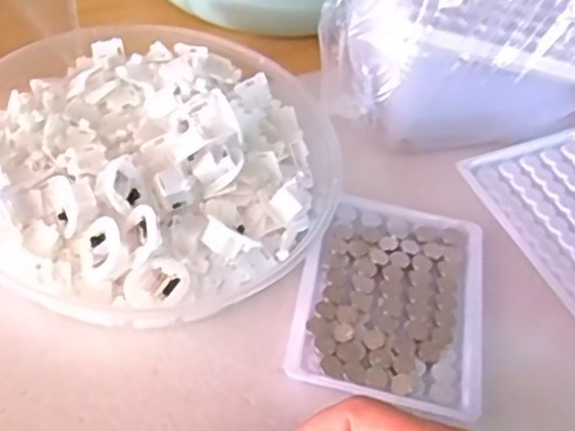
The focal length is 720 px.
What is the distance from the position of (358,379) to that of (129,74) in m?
0.24

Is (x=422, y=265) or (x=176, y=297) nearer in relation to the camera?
(x=176, y=297)

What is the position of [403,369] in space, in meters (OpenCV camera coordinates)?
(0.058, 0.078, 0.368)

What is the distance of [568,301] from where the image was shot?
1.300 ft

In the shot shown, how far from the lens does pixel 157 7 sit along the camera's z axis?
58.3 centimetres

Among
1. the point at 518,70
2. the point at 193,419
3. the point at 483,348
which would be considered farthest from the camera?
the point at 518,70

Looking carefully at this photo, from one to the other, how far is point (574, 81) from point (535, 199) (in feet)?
0.23

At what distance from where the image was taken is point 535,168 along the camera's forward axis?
1.492 feet

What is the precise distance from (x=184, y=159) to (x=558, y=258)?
0.21 meters

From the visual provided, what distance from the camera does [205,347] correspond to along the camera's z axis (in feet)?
1.23

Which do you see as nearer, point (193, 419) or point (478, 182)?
point (193, 419)

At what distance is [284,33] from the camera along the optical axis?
53.8 centimetres

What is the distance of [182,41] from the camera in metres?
0.48

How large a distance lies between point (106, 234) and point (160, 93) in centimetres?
11.9

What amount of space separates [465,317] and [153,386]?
171 millimetres

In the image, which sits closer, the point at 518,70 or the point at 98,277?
the point at 98,277

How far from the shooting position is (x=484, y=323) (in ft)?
1.31

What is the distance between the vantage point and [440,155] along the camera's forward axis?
0.50m

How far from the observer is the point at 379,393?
35.6cm

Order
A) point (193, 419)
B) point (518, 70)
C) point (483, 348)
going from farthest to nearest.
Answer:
point (518, 70)
point (483, 348)
point (193, 419)

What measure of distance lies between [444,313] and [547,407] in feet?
0.23

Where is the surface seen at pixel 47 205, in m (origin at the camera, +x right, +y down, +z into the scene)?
(-0.136, -0.006, 0.393)

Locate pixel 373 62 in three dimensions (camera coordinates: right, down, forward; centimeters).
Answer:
(5.0, -9.0, 43.6)
